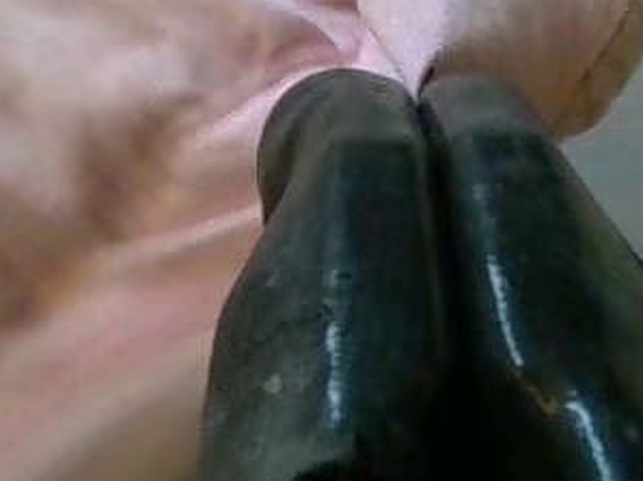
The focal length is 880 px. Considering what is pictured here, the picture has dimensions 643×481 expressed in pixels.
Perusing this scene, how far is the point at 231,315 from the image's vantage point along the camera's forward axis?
0.219ft

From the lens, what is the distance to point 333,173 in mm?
67

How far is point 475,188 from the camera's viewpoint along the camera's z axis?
6.7 cm

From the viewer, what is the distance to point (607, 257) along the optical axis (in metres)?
0.06

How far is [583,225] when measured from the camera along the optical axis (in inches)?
2.50

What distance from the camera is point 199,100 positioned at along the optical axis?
134 mm

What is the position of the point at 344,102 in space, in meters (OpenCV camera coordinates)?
(0.002, -0.013, 0.079)

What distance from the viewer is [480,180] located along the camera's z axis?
6.7 cm

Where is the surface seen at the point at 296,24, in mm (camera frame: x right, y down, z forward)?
(-4, -35, 137)

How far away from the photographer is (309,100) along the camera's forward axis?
0.281 ft

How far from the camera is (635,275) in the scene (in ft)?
0.21

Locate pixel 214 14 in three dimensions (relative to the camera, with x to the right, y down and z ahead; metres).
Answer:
(-0.018, -0.037, 0.139)
